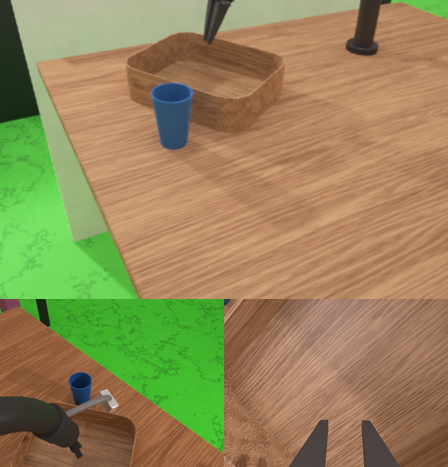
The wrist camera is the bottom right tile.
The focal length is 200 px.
viewer distance to point (274,300) - 22 cm.
excess range of point (345,466) relative to the bin at (349,375) - 4 cm.
sensor-to-point (423,306) distance - 22 cm.
distant one of point (290,320), point (289,433) - Point (289,433).
point (434,408) depth value - 25 cm.
